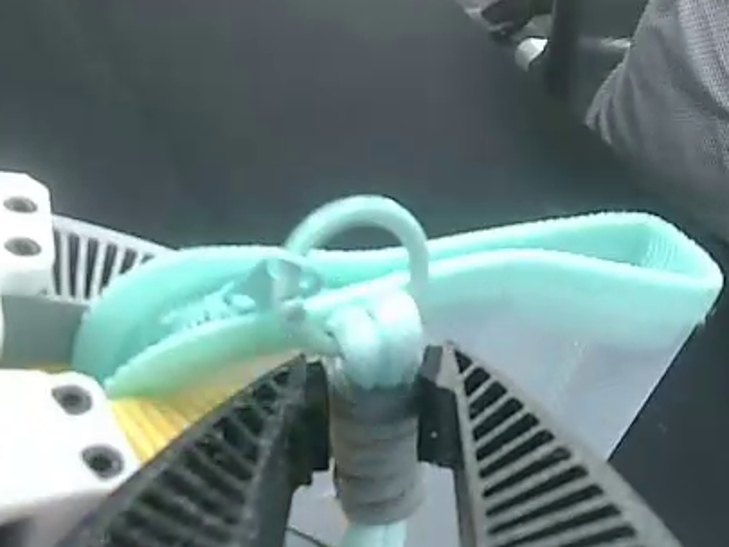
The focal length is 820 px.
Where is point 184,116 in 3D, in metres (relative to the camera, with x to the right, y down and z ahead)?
(-0.106, -0.093, 0.484)

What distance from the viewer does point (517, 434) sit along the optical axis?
10.7 cm

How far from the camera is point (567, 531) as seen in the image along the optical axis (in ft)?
0.293

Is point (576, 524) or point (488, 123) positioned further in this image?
point (488, 123)

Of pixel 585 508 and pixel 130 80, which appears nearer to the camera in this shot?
pixel 585 508

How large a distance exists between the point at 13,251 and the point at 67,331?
1.6cm

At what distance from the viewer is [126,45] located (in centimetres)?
51.6

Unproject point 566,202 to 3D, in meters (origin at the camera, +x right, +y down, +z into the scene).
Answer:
(0.129, -0.045, 0.518)

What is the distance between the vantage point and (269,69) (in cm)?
53.6

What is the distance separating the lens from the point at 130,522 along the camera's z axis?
3.57 inches

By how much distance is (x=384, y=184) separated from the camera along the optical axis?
19.15 inches

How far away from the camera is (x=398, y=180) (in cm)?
49.1

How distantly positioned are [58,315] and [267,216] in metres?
0.315

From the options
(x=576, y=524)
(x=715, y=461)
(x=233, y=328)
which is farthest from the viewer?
(x=715, y=461)

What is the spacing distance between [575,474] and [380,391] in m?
0.037

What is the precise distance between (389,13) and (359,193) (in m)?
0.212

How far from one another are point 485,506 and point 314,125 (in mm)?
433

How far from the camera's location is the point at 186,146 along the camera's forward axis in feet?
1.531

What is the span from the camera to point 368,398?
0.414 feet

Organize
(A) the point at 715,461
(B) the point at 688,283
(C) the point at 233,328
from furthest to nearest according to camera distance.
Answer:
(A) the point at 715,461 > (B) the point at 688,283 > (C) the point at 233,328

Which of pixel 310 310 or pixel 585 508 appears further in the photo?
pixel 310 310

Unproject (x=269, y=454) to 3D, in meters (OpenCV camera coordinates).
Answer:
(-0.012, 0.023, 0.104)

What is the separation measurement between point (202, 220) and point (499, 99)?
253mm
